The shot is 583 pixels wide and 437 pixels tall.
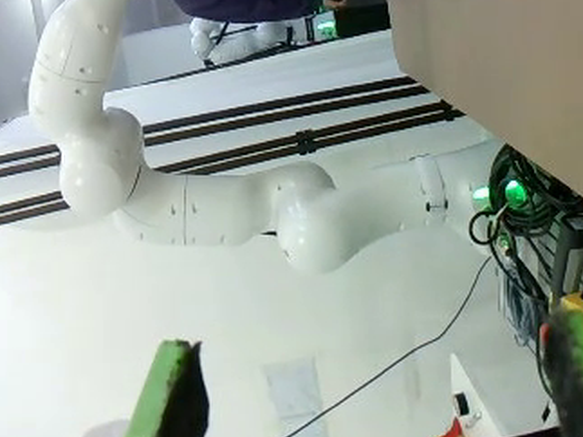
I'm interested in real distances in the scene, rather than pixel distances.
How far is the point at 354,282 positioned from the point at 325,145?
0.666m

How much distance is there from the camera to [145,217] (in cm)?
103.1

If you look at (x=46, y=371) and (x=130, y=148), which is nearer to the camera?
(x=130, y=148)

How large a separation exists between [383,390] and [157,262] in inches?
39.85

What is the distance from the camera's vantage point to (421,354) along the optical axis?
2375mm

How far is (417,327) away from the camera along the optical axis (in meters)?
2.282

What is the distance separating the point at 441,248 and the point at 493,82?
5.006ft

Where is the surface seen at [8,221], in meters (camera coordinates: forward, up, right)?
(1.779, -0.021, -0.827)

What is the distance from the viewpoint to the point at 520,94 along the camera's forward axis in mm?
612

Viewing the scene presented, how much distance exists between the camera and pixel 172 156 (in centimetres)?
182.0

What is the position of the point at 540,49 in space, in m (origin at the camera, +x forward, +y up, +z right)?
(0.541, 0.151, 0.223)

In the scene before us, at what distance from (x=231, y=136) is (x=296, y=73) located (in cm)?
36.2

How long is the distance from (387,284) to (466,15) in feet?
5.116

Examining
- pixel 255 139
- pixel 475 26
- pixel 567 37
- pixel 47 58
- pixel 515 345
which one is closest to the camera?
pixel 567 37

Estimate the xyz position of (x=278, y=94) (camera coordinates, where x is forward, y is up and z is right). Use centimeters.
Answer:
(178.1, 34.0, -3.8)

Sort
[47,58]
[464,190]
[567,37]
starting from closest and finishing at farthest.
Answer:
[567,37] → [47,58] → [464,190]

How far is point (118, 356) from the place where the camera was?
2141mm

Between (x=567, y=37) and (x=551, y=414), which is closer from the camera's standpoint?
(x=567, y=37)

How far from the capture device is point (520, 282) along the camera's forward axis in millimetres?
1020

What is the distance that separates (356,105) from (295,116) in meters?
0.164

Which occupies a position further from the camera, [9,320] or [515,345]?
[9,320]

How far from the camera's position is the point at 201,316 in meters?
2.131

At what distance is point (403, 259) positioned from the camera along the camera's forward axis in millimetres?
2159
